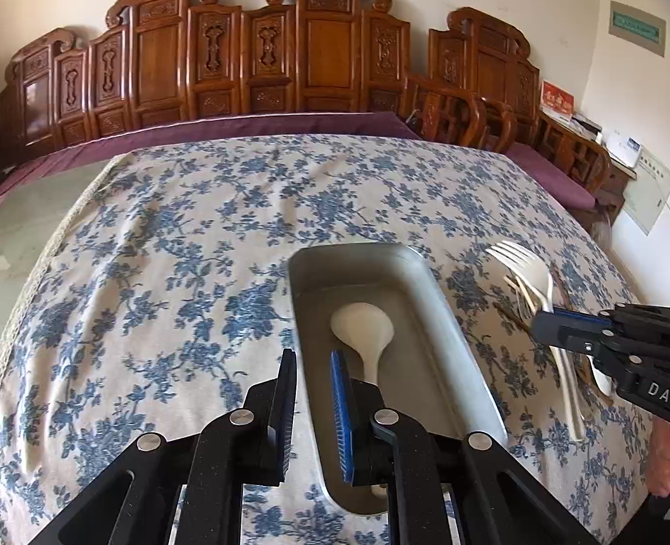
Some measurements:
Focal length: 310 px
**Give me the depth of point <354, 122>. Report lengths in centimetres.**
Close to 103.5 centimetres.

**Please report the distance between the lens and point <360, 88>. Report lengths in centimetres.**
Roughly 111.4 centimetres.

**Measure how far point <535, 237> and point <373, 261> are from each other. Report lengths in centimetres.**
It's about 33.7 centimetres.

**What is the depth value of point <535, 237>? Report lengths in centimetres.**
Roughly 43.1 centimetres.

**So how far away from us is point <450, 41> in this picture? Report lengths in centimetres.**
Roughly 103.5 centimetres from the viewpoint.

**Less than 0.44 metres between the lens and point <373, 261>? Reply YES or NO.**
YES.

